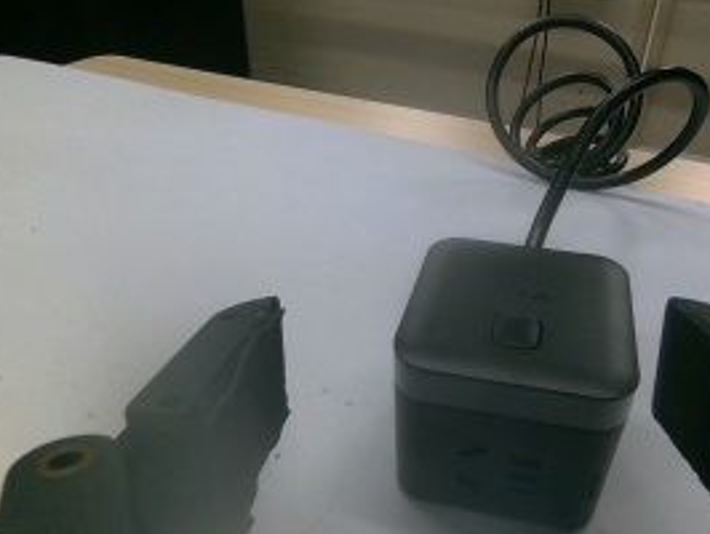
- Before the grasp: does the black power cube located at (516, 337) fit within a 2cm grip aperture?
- No.
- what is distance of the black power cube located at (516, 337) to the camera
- Around 14.3cm.
